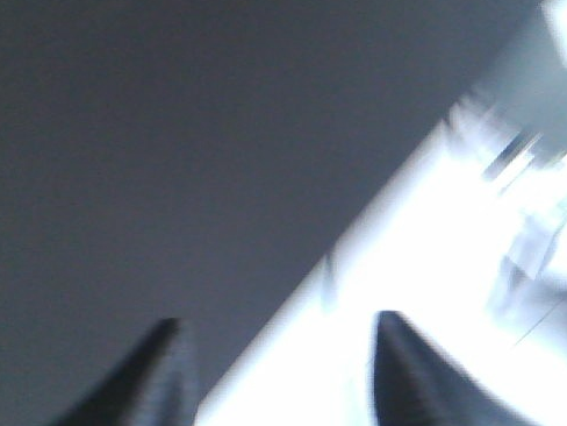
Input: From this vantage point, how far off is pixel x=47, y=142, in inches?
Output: 10.4 inches
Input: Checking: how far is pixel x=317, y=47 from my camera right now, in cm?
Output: 34.3 centimetres
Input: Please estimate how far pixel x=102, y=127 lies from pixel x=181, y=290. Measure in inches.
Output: 5.2 inches
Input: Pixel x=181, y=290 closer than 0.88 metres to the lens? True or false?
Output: true
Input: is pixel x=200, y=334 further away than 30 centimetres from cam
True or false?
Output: true
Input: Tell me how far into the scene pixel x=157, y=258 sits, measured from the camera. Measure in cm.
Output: 34.2 centimetres
